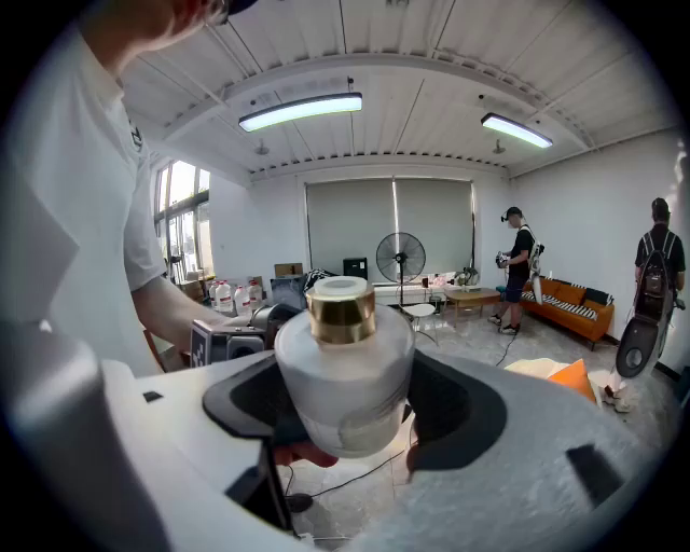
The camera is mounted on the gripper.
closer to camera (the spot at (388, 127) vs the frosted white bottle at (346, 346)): The frosted white bottle at (346, 346).
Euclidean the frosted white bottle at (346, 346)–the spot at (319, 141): 2.9 m.
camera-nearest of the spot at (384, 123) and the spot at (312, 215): The spot at (384, 123).
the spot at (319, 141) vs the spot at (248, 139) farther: The spot at (319, 141).
